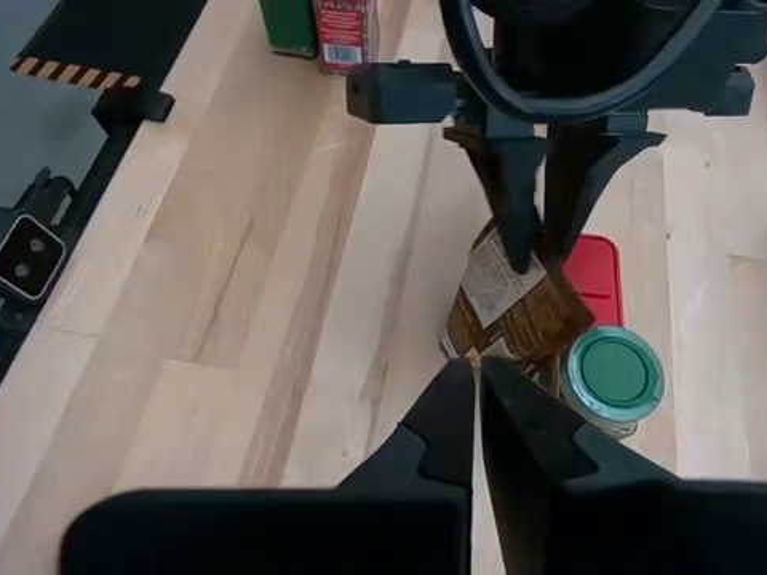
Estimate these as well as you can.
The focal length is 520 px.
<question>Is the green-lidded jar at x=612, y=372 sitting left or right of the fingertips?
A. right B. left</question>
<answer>A</answer>
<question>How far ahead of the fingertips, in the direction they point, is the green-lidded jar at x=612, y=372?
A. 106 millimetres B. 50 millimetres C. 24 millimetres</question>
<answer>A</answer>
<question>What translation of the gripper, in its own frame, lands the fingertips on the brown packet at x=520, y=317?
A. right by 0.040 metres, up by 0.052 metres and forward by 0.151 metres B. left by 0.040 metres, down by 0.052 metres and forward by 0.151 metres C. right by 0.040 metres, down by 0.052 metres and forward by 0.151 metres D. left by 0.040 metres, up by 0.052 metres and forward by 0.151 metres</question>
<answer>C</answer>
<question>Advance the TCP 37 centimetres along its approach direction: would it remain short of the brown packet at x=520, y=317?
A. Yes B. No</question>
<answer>B</answer>
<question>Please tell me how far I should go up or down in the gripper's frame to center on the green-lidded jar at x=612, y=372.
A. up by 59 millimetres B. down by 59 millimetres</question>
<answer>B</answer>
